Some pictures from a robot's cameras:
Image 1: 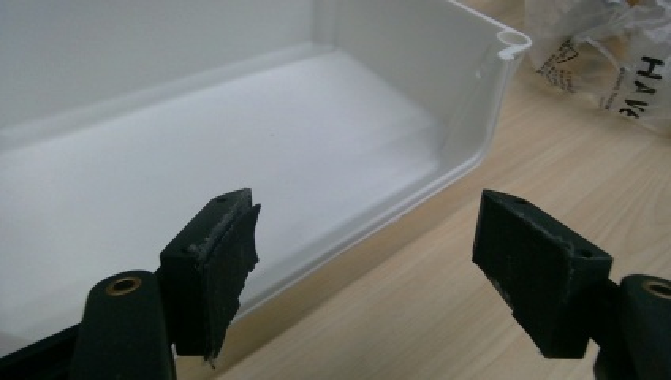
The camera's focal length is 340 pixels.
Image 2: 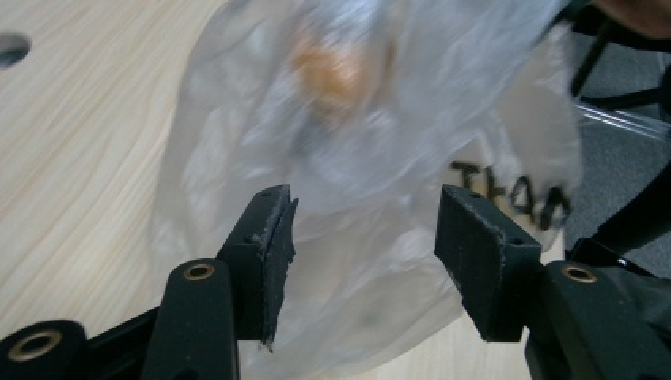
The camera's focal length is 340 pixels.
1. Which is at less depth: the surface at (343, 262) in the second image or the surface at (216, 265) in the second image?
surface at (216, 265) in the second image
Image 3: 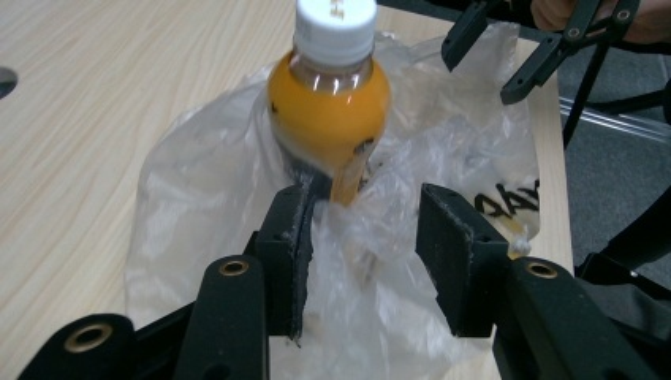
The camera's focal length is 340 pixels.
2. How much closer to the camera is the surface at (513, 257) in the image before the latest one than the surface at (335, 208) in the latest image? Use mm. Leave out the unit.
124
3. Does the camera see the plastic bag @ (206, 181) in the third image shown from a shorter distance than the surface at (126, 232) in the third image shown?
yes
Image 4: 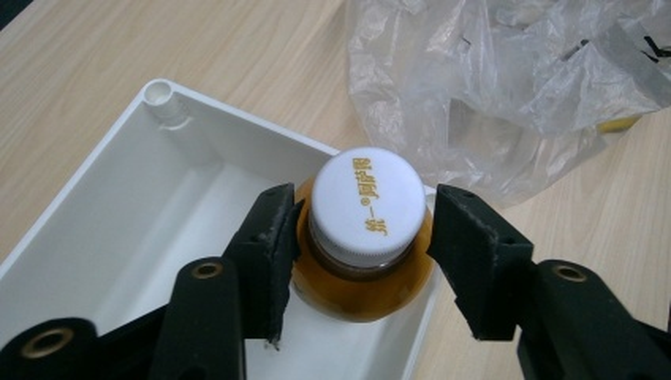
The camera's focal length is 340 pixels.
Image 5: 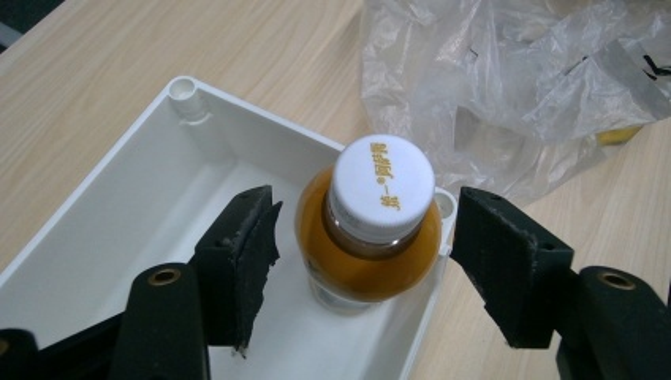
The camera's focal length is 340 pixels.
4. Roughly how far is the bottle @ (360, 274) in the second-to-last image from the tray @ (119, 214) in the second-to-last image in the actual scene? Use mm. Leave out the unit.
197
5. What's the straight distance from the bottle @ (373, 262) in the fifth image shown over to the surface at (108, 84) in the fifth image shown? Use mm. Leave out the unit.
325
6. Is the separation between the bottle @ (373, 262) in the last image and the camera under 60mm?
no
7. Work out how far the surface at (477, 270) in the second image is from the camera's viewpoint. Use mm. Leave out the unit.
82
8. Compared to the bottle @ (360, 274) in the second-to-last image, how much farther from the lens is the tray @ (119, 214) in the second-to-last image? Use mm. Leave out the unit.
133
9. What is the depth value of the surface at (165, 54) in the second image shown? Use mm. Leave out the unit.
329
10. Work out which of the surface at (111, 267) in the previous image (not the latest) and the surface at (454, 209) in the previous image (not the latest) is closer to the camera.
surface at (454, 209) in the previous image (not the latest)
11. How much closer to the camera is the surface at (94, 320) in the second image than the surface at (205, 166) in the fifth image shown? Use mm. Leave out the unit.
63
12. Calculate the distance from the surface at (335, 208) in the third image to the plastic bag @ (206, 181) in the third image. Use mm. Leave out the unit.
71
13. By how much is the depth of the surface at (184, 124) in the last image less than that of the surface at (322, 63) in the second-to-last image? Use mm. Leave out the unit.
75
